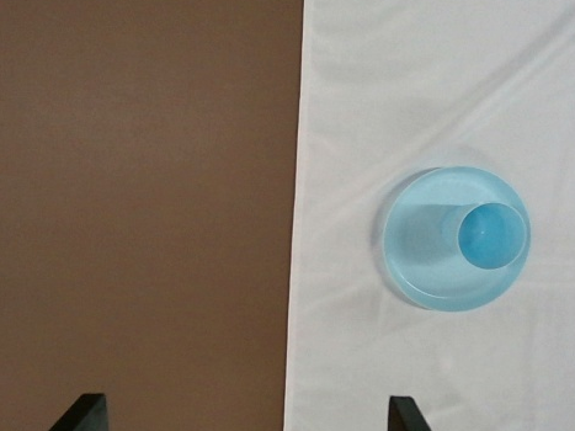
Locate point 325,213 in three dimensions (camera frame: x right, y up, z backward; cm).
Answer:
(4.8, 0.2, -60.6)

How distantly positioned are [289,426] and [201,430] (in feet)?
0.400

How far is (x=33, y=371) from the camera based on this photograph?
24.61 inches

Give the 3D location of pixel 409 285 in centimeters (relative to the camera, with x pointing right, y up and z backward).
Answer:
(15.6, -9.0, -61.1)

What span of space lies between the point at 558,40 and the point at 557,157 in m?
0.139

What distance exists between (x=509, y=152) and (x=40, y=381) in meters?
0.684

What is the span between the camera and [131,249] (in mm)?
610

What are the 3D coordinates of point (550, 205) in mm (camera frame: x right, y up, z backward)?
(332, 13, -608)

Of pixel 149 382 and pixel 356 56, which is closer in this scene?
pixel 356 56

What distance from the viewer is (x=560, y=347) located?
0.626 metres

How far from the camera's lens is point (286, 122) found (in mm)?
595

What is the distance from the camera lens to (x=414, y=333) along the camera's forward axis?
62.3 centimetres

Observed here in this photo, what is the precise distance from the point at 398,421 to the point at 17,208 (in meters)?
0.606

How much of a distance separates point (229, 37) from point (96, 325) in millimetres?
406

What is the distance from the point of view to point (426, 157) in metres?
0.600

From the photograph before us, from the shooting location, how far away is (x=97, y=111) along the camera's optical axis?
1.944 feet

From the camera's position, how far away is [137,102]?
1.942 ft

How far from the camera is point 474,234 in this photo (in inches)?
22.39

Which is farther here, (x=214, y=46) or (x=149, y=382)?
(x=149, y=382)

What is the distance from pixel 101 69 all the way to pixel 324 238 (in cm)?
34.5
